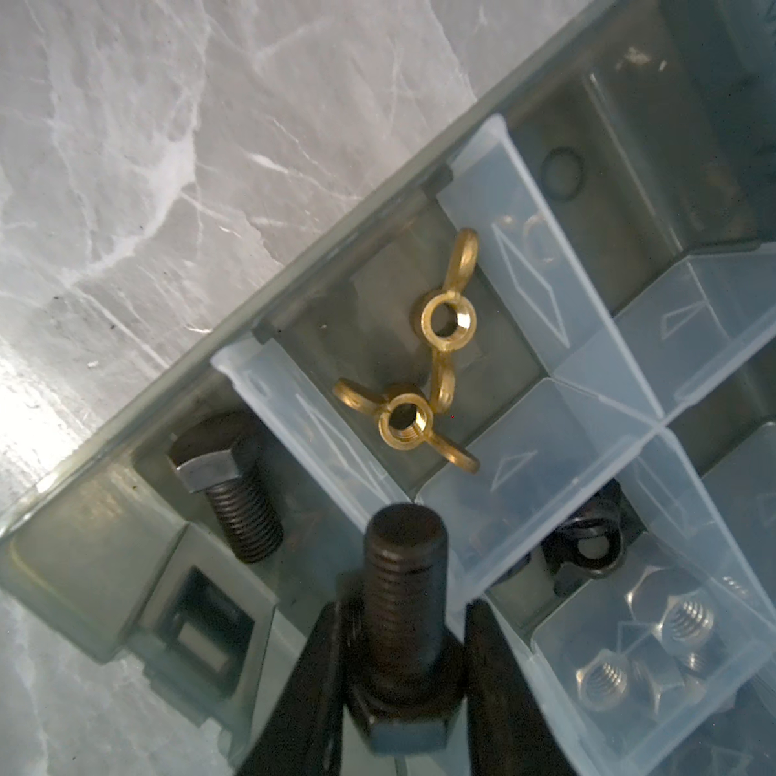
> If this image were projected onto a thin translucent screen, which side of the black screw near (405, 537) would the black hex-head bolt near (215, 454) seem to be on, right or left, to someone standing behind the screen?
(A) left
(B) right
(B)
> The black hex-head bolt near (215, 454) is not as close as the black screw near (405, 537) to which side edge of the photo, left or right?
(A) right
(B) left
(A)
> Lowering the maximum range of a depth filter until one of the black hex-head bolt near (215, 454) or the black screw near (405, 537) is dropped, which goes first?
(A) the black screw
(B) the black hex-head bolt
(B)
